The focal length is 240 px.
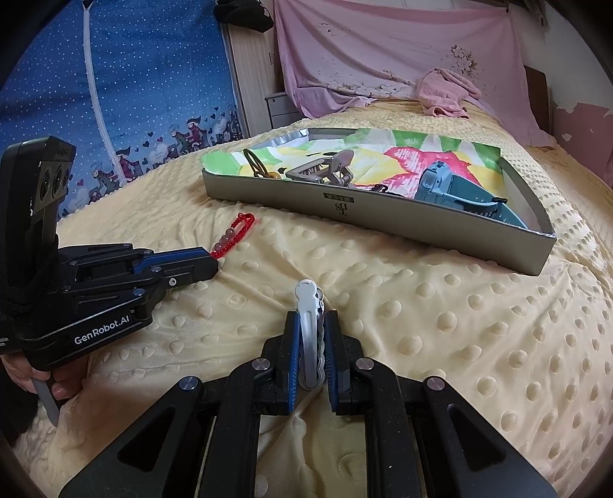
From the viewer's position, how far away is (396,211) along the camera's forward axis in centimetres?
14.4

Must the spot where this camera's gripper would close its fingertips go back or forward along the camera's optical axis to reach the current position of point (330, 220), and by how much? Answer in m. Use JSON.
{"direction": "forward", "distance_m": 0.050}

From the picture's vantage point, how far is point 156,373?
0.327 feet

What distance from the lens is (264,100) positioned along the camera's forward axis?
49.65 inches

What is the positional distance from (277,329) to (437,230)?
11.5 centimetres

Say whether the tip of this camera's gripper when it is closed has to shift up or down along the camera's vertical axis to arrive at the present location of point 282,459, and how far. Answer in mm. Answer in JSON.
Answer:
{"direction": "down", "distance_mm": 37}

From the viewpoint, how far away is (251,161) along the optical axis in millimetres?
208

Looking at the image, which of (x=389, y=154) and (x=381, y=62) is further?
(x=381, y=62)

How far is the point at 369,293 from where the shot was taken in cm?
11.9

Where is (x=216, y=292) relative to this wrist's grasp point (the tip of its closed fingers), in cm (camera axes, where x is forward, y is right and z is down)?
(1.0, -5.9, -1.5)

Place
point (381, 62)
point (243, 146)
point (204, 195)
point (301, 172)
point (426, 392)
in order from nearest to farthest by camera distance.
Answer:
point (426, 392) → point (301, 172) → point (204, 195) → point (243, 146) → point (381, 62)

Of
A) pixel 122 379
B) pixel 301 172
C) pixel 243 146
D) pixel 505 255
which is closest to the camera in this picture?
pixel 122 379

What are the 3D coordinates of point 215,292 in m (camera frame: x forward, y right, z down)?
(0.139, -0.058, 0.021)

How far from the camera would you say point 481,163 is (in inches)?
9.90

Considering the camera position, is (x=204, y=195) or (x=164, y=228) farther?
(x=204, y=195)

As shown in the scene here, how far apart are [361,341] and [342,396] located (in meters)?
0.035

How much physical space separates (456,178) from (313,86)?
1337 millimetres

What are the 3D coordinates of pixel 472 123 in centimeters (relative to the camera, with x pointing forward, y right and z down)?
(61.1, 61.6, -50.7)

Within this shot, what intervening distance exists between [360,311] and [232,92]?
1.349 m

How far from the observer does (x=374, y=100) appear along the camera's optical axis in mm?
988

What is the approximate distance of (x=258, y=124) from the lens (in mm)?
1299

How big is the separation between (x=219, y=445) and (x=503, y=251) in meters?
0.174

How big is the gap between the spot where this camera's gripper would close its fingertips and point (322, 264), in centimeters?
3.7

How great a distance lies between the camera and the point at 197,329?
12.2 cm

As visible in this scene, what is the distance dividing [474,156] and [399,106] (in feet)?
3.078

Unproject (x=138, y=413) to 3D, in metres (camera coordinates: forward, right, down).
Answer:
(0.078, -0.087, 0.080)

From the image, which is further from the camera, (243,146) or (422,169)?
(243,146)
